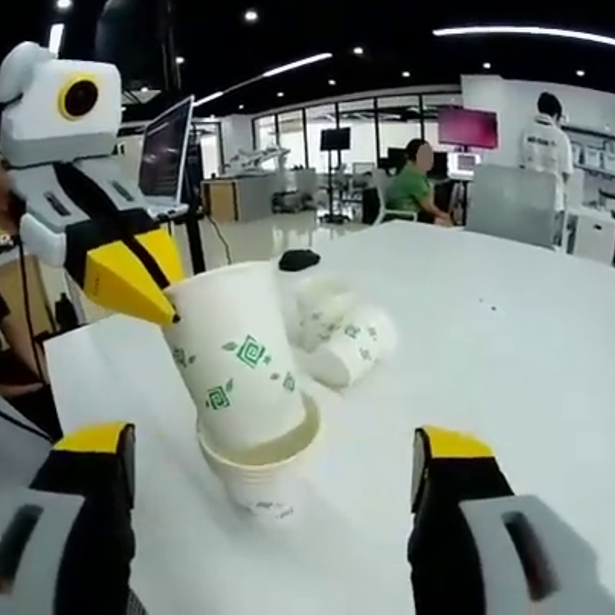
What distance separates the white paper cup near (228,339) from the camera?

139 millimeters

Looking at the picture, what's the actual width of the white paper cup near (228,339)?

55 millimeters

